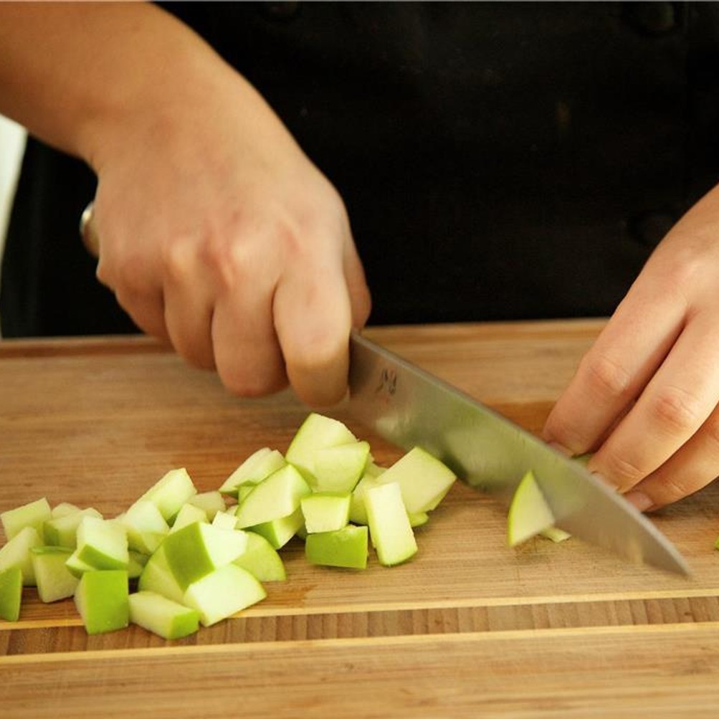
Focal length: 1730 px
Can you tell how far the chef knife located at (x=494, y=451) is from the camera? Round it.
I'd say 81 cm.
